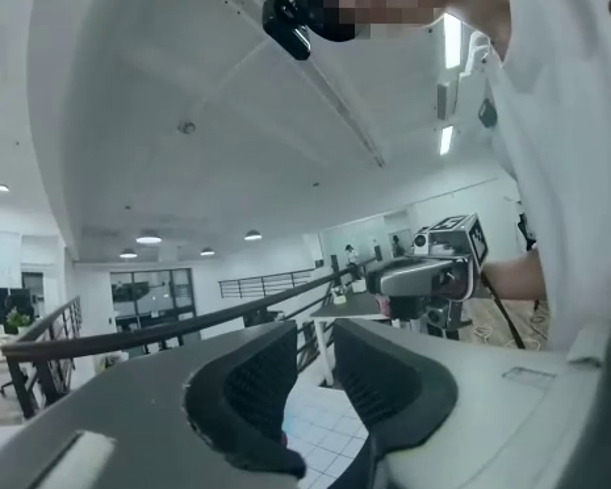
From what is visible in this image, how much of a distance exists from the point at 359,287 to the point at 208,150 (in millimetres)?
3396

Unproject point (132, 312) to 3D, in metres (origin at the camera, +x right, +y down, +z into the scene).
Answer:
(-5.525, 2.354, 5.180)

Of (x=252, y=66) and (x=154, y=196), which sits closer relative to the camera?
(x=252, y=66)

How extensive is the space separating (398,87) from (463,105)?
1.515 metres

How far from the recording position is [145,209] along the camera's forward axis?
14.075 feet

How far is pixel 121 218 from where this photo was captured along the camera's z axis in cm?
427.8

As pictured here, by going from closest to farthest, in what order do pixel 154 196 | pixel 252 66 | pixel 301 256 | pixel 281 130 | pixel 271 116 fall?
pixel 252 66 < pixel 271 116 < pixel 281 130 < pixel 154 196 < pixel 301 256

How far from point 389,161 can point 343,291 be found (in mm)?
4271

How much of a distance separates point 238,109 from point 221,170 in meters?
1.910

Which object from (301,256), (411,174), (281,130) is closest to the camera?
(281,130)

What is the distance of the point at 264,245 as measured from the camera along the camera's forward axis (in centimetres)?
651.7

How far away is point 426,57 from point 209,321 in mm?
3620

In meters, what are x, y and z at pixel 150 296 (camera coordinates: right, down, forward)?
(-5.084, 1.857, 5.634)

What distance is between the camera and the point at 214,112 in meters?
2.295

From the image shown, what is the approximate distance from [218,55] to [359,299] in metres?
3.092

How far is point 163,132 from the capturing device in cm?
238.4

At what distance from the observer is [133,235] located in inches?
192.17

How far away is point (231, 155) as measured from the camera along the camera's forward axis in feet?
11.495

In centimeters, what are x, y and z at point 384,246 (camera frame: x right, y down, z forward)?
(219.4, 8.7, 536.1)

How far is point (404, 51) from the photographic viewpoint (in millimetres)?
1581

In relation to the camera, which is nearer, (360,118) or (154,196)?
(360,118)

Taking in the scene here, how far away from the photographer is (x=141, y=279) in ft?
17.896
